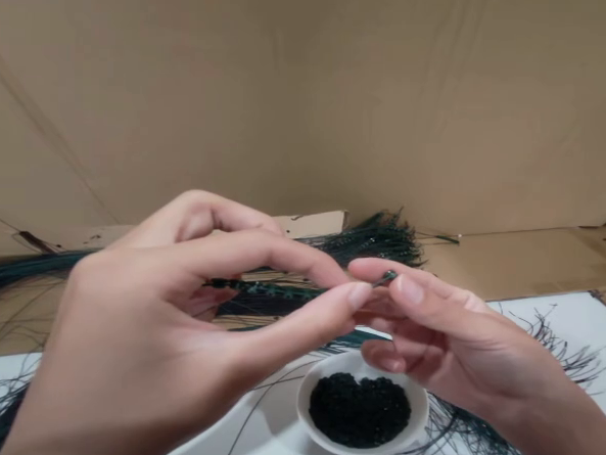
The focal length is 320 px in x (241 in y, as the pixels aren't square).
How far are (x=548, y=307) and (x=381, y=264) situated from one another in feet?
1.369

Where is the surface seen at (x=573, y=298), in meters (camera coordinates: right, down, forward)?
(0.382, 0.126, 0.399)

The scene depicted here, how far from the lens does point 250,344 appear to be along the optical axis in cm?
9.2

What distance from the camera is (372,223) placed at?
1.577 feet

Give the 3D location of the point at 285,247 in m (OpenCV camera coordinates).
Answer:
(-0.005, 0.009, 0.108)

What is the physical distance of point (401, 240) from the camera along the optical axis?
45.7 centimetres

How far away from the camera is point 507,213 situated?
0.508 metres

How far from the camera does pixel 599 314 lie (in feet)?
1.218

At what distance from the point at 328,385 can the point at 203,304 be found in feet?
0.779

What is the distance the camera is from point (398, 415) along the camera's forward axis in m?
0.254

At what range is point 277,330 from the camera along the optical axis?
0.316 ft

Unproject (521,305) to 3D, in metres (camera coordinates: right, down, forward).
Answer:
(0.300, 0.137, 0.394)

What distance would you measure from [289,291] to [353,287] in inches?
0.92

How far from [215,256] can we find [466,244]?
0.502 meters

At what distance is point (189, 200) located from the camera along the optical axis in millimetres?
125

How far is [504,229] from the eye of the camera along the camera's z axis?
1.750ft
